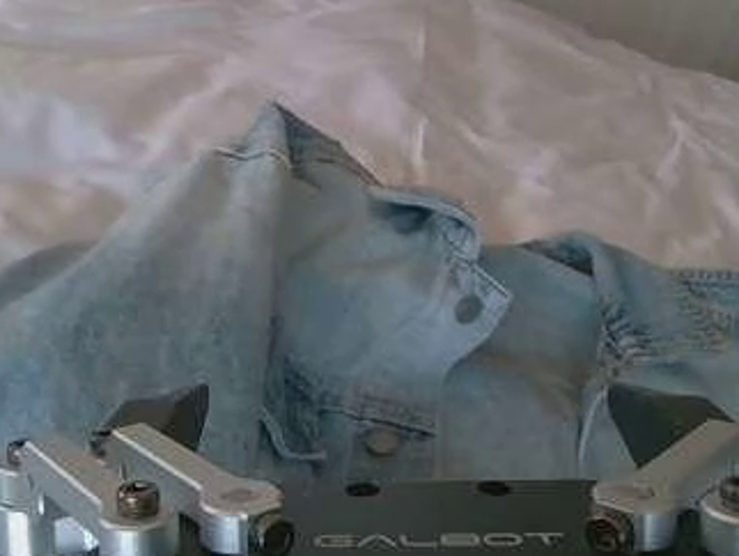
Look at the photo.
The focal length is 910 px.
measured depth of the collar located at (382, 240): 21 in
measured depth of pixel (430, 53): 44 in
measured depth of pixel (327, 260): 20 in
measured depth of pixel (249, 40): 39 in
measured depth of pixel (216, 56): 36 in
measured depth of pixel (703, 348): 23 in
